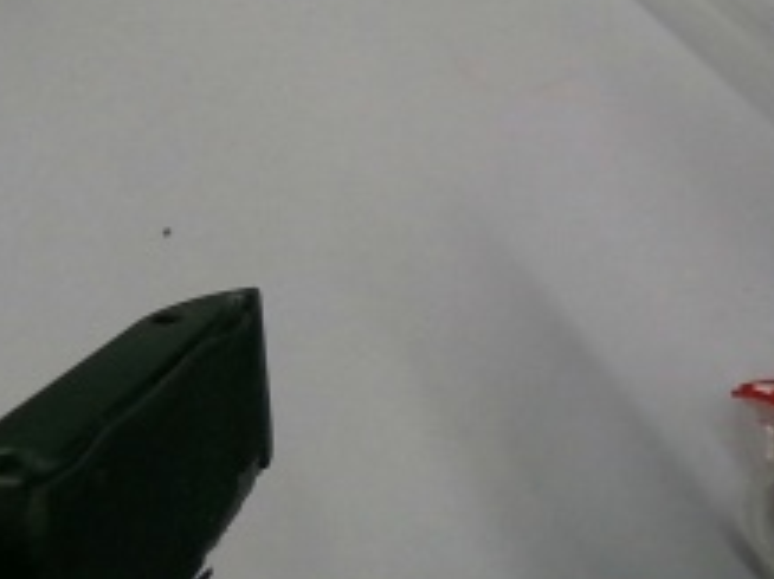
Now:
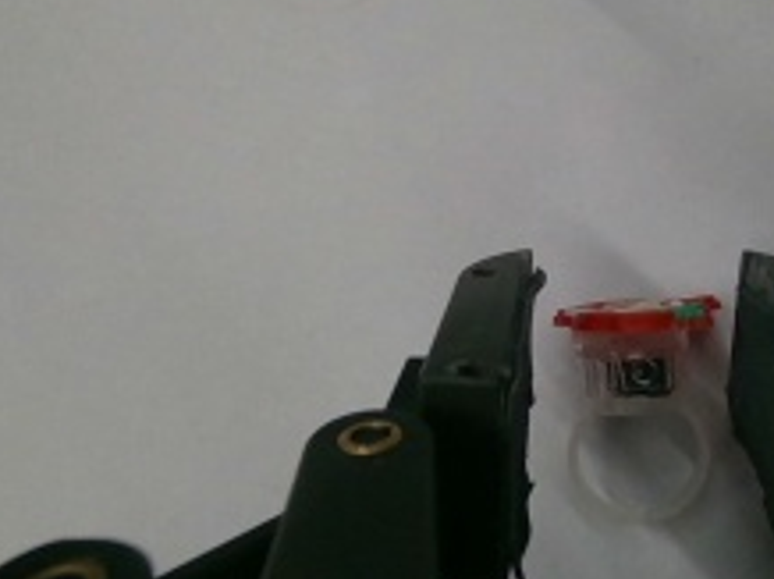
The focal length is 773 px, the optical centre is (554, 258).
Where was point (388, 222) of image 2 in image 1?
[572, 289]
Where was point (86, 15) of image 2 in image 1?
[288, 75]
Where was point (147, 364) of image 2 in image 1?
[342, 394]
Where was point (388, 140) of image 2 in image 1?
[572, 216]
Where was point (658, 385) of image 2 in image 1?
out of view
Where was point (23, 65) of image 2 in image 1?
[226, 113]
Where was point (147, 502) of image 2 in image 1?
[339, 519]
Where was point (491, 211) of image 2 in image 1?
[667, 288]
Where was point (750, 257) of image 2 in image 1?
moved
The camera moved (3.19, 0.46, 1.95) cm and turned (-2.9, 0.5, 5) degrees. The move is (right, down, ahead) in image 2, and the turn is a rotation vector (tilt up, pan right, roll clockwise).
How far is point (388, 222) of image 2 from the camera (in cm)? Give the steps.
In image 1: (572, 289)
Lens distortion: small
Corrected for the turn = (572, 289) rotated by (2.9, -0.5, -5) degrees = (566, 249)
Shift in x = 566 − 388 = 178 px
Pixels from centre = 566 − 554 = 12 px
Depth = (focal length × move right − pixels from centre × move ahead) / shift = (773 × 3.19 − 12 × 1.95) / 178 = (2465.87 − 23.4) / 178 = 2442.47 / 178 = 13.7 cm
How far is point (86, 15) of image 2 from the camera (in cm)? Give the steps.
In image 1: (288, 75)
Lens distortion: small
Corrected for the turn = (288, 75) rotated by (2.9, -0.5, -5) degrees = (260, 57)
Shift in x = 260 − 86 = 174 px
Pixels from centre = 260 − 554 = -294 px
Depth = (focal length × move right − pixels from centre × move ahead) / shift = (773 × 3.19 − (-294) × 1.95) / 174 = (2465.87 − (-573.3)) / 174 = 3039.17 / 174 = 17.5 cm
